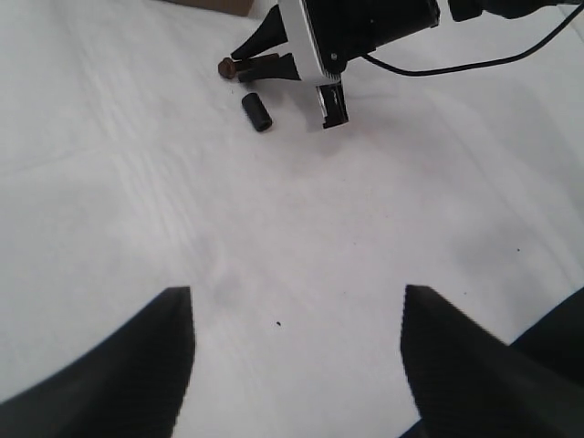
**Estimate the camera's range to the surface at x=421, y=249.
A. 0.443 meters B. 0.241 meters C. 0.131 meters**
A

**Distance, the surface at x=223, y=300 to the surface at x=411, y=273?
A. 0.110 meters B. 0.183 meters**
B

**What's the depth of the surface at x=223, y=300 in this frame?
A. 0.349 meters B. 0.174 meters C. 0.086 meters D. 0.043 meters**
A

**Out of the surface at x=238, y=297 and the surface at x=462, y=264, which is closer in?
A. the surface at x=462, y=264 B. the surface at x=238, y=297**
B

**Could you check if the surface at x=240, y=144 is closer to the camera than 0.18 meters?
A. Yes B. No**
B

